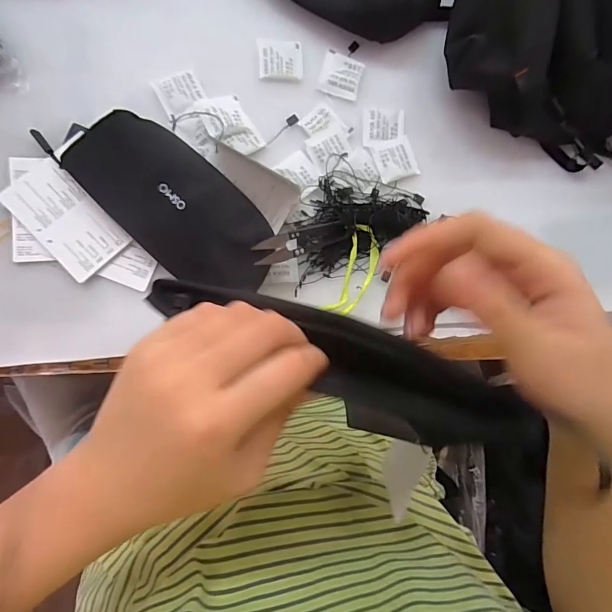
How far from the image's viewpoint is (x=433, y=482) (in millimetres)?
387

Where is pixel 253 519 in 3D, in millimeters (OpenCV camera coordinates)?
(-34, 138, 264)

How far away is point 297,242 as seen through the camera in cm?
37.7

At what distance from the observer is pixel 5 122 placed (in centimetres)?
34.8

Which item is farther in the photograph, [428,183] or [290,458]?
[428,183]

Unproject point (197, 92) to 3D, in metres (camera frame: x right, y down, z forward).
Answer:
(-0.099, -0.195, 0.374)

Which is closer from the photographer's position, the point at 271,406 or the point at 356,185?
the point at 271,406

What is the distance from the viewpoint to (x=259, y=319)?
0.176m

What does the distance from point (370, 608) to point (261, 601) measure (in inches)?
2.50

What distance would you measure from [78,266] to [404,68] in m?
0.351

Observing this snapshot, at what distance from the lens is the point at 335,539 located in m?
0.268

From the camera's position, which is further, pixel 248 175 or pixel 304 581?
pixel 248 175

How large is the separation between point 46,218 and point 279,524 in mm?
307

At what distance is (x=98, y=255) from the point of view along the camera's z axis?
0.347 metres

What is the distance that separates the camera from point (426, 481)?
380 mm

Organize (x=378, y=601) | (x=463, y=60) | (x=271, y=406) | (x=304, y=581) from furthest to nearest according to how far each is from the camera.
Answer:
(x=463, y=60)
(x=304, y=581)
(x=378, y=601)
(x=271, y=406)

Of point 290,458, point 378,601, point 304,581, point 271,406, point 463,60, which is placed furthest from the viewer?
point 463,60

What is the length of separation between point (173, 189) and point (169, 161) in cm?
2.2

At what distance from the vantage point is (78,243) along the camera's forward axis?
1.137ft

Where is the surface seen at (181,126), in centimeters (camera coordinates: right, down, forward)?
(-11.2, -16.2, 36.8)

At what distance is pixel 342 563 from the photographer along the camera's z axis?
25.9 centimetres

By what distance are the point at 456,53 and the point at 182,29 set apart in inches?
9.95

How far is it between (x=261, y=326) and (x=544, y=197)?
1.249ft
